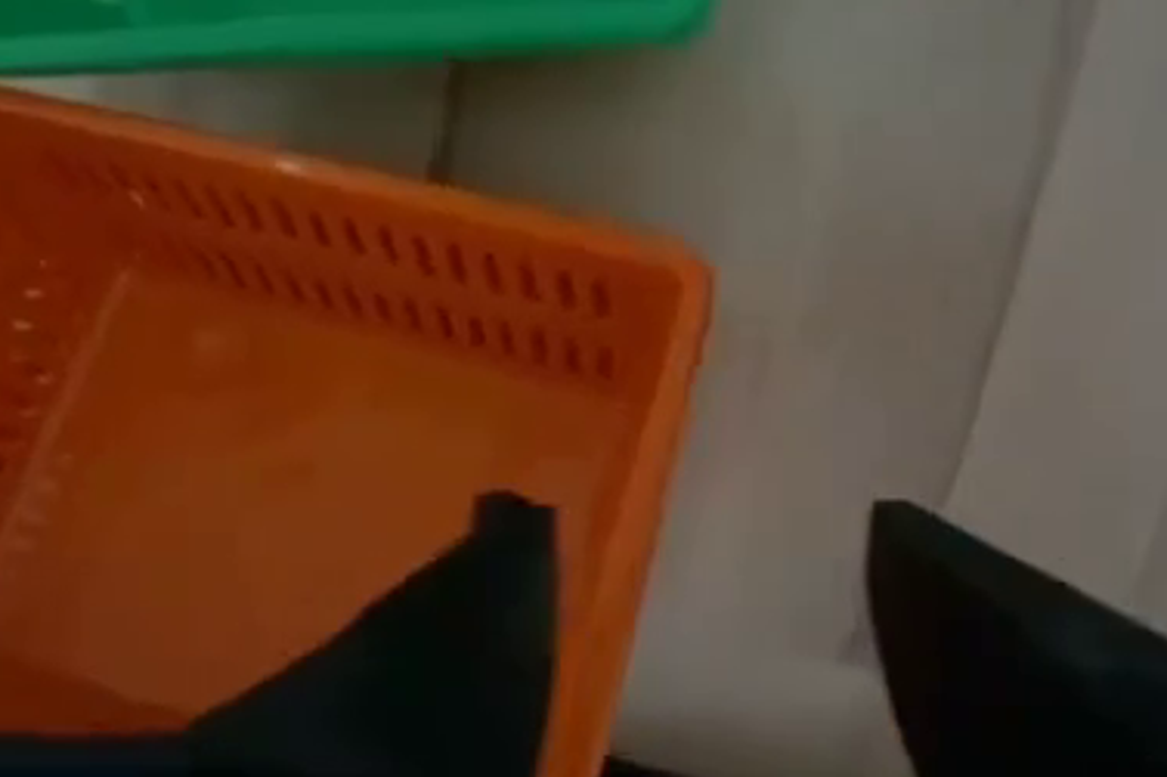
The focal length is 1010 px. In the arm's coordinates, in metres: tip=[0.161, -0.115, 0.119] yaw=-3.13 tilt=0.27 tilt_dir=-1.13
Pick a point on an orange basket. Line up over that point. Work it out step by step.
Orange basket: at (233, 484)
Where the gripper would land: (752, 400)
Offset right in the image ≈ -0.129 m
Offset up in the image ≈ -0.021 m
Image right, in the arm's axes = (cos(yaw), sin(yaw)) = (cos(-3.13), sin(-3.13)) = (-1.000, -0.012)
Image up, in the arm's axes = (-sin(yaw), cos(yaw)) = (0.012, -1.000)
Move = offset right × image right + offset up × image up = -0.129 × (-1.000, -0.012) + (-0.021) × (0.012, -1.000) = (0.129, 0.023) m
Target = tip + move = (0.161, -0.115) + (0.129, 0.023) = (0.290, -0.092) m
Distance to move = √(0.129² + 0.023²) = 0.131 m
Lined up already (within 0.02 m)? 0.131 ≥ 0.02, so no
